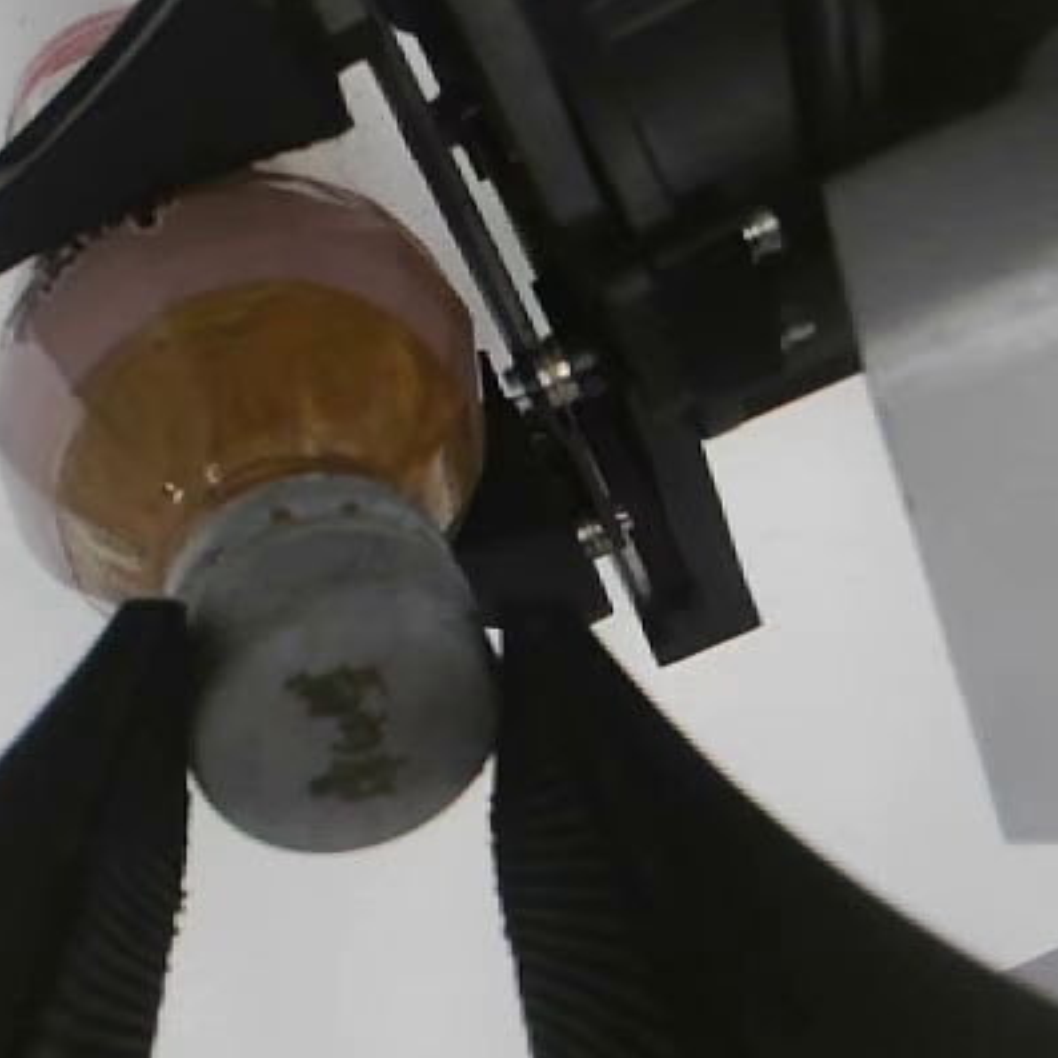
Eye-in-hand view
If a report wrongly lists one of the bottle near (x=238, y=387) or the white-grey cap near (x=345, y=688) as the smaller, which one does it list?
the bottle
Which would take more wrapping paper to cover completely, the bottle near (x=238, y=387) or the white-grey cap near (x=345, y=688)?
the bottle
